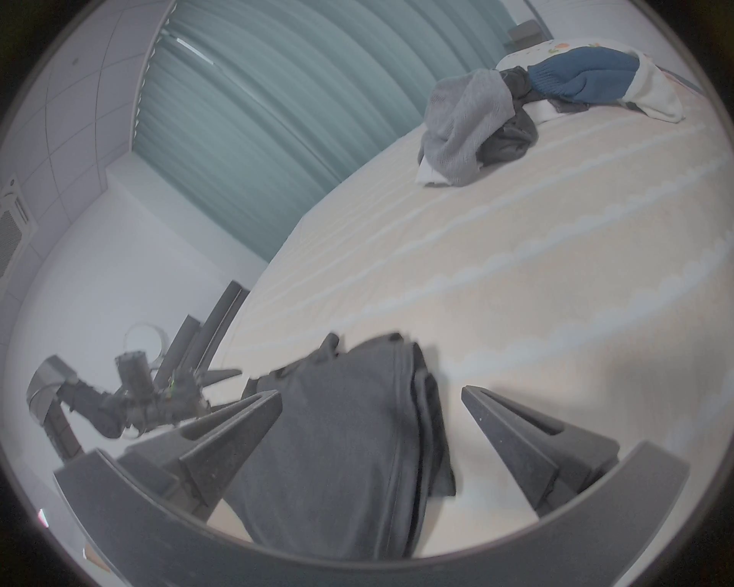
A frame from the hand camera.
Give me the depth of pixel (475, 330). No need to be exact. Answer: 0.13 metres.
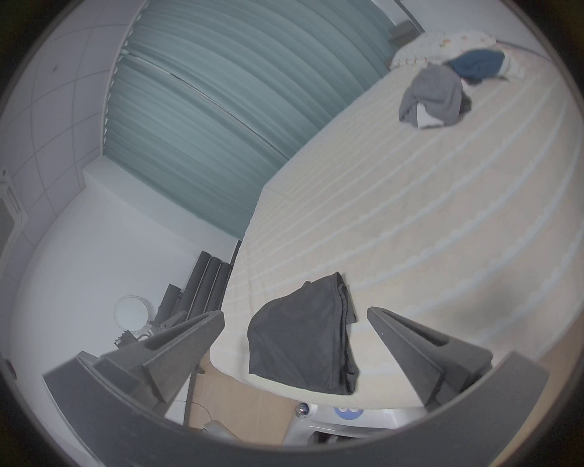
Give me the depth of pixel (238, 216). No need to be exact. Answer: 2.21 metres.
